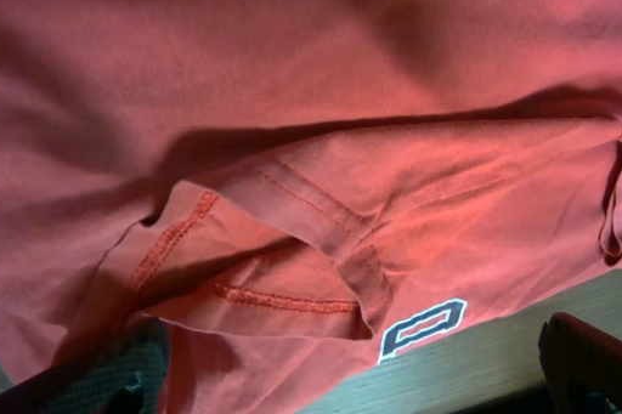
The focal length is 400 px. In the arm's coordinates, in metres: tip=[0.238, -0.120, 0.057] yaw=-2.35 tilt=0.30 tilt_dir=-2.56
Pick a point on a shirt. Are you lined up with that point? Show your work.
Shirt: pixel (328, 122)
Going straight down, the gripper lands at: (314, 232)
Gap right in the picture ≈ 0.008 m
Gap up in the picture ≈ 0.035 m
Picture right, in the arm's axes = (cos(yaw), sin(yaw)) = (cos(-2.35), sin(-2.35)) = (-0.703, -0.711)
Picture up, in the arm's axes = (-sin(yaw), cos(yaw)) = (0.711, -0.703)
Move = gap right × picture right + gap up × picture up = 0.008 × (-0.703, -0.711) + 0.035 × (0.711, -0.703) = (0.019, -0.030) m
Target = tip + move = (0.238, -0.120) + (0.019, -0.030) = (0.257, -0.150) m
Length of the move = √(0.019² + (-0.030)²) = 0.036 m
Lined up (within 0.02 m)? 0.036 ≥ 0.02, so no
